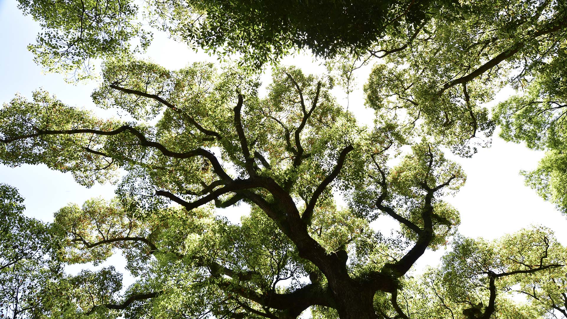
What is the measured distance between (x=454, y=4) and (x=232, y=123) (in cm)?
865

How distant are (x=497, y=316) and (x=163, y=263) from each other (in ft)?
54.6

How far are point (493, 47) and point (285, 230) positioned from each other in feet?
34.6

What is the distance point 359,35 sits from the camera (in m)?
6.41

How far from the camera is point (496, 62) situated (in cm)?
973

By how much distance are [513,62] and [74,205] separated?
21.5 meters

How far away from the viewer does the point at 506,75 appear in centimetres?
1284

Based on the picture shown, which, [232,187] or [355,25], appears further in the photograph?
[232,187]

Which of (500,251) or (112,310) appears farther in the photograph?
(500,251)

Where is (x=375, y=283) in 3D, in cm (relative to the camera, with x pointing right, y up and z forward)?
(321, -435, 952)

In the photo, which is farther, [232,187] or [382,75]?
[382,75]

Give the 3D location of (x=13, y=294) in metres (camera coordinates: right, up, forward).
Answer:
(-8.83, -4.43, 8.91)

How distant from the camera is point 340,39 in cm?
725

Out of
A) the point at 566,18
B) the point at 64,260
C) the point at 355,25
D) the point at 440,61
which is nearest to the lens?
the point at 355,25

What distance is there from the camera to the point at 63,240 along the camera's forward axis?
42.5ft

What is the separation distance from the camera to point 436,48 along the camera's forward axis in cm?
1181

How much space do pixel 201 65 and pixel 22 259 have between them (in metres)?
9.84

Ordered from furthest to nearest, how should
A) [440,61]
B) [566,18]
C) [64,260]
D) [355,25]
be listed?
1. [64,260]
2. [440,61]
3. [566,18]
4. [355,25]

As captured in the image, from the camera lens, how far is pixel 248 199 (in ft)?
37.5

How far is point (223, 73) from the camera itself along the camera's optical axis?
1167 cm

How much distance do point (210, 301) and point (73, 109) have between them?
9.59m

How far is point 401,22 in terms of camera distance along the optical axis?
9.34m

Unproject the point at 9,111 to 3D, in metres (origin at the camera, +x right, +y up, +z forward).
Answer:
(-10.42, 1.81, 10.34)
